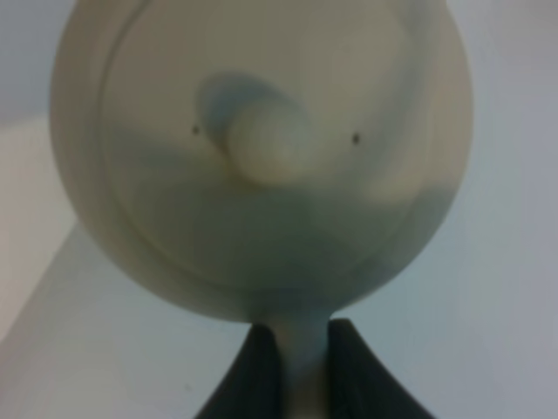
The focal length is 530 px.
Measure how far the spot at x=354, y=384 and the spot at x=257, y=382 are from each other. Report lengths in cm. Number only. 1.6
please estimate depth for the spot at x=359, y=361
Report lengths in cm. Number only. 9.5
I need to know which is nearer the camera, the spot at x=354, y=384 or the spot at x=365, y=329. spot at x=354, y=384
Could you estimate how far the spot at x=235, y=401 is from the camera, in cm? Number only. 8.5
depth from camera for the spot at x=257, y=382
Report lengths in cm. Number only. 9.0
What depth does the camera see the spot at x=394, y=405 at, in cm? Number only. 8.1
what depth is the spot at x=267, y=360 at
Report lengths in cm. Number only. 9.7
